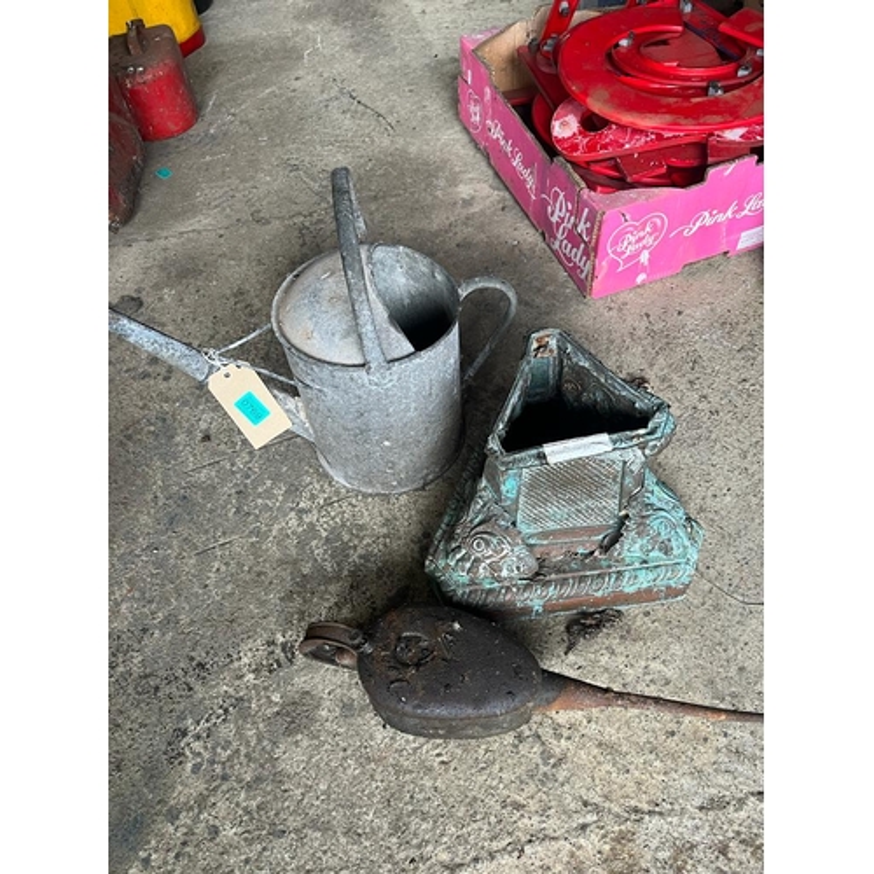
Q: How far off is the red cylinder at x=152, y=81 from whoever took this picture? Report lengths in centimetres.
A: I'd estimate 210 centimetres.
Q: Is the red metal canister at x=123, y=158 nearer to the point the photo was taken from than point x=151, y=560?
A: No
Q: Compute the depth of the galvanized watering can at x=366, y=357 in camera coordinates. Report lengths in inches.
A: The depth is 54 inches.
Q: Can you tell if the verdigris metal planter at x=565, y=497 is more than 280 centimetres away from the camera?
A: No
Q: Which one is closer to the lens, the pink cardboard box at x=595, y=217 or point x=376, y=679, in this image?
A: Point x=376, y=679 sits closer.
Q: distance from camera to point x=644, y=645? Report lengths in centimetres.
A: Maybe 152 centimetres.
